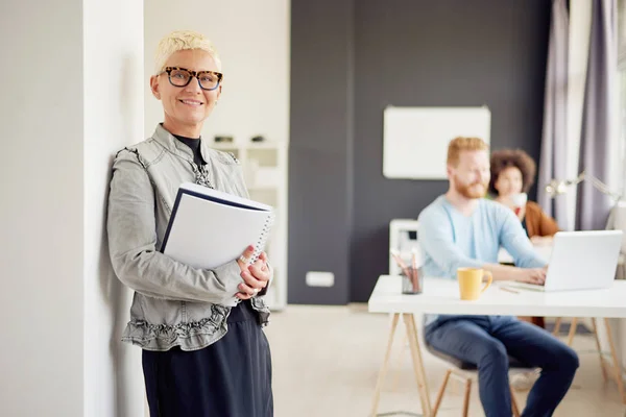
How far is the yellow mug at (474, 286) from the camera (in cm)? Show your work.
Endpoints: (457, 279), (492, 279)
True size ~ 12.8 cm
Size in the image = 492 - 457 = 35 px
Focal length ~ 740 px
Depth = focal length * true size / size in the image = 740 * 12.8 / 35 = 270.6 cm
